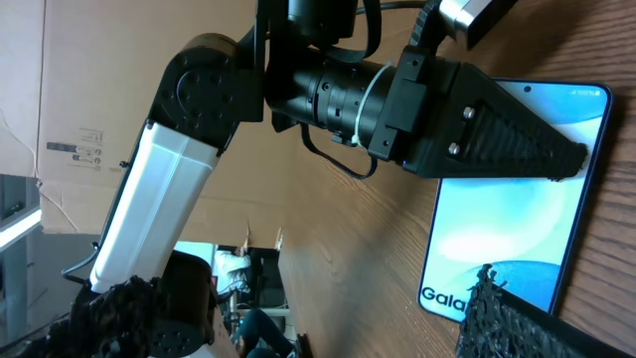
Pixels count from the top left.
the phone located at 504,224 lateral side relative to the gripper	right
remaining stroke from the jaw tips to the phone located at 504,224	0.11m
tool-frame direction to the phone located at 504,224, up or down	down
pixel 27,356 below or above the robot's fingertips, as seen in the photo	below
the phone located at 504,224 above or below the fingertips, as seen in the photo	above
